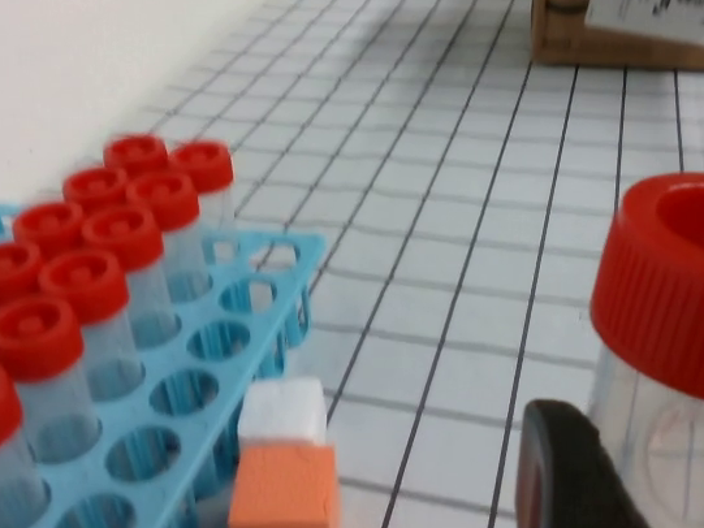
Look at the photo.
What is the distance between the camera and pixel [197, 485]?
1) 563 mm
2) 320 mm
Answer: 2
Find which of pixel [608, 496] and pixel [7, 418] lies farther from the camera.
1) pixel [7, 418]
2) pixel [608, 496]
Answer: 1
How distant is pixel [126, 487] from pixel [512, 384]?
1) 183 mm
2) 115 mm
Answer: 1
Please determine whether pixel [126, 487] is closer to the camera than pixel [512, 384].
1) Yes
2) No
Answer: 1
